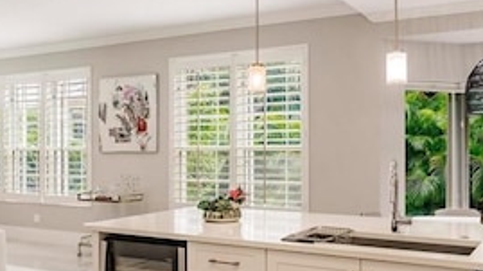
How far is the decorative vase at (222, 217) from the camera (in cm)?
329.0
